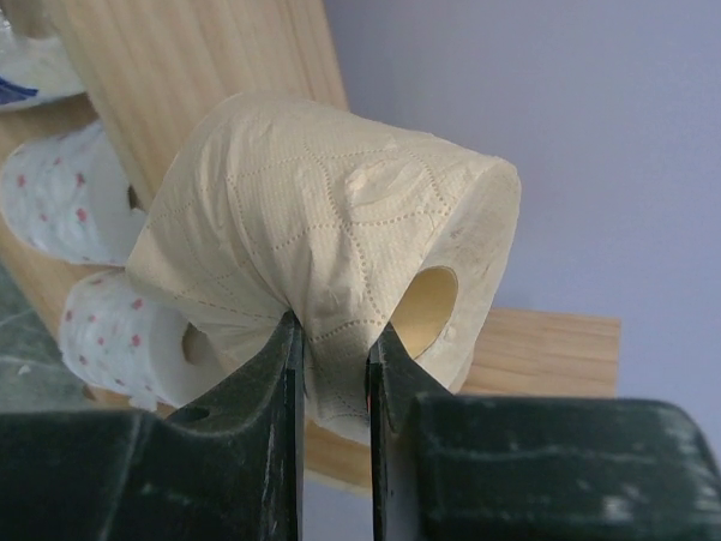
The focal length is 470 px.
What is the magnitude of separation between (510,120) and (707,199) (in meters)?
0.166

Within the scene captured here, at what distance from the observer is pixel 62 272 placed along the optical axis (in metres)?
0.400

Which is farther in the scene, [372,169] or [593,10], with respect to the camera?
[593,10]

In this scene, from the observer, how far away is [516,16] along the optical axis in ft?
1.155

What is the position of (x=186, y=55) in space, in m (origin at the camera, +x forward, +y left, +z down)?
(0.247, 0.092, -0.113)

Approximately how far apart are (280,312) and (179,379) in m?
0.270

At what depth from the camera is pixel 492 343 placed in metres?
0.390

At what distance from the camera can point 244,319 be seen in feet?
0.498

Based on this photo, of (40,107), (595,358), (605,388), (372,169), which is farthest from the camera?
(40,107)

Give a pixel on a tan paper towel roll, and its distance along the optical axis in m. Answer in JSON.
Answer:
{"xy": [332, 238], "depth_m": 0.122}

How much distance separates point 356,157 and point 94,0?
16.2 centimetres

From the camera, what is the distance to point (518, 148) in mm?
405

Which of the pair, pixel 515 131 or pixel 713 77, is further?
pixel 515 131

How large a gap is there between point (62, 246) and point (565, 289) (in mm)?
436

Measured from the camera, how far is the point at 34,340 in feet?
1.462

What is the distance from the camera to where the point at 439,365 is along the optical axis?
0.188m

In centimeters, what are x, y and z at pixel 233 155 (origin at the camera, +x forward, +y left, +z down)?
(14.1, 3.8, -3.4)

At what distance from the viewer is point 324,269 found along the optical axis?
120mm
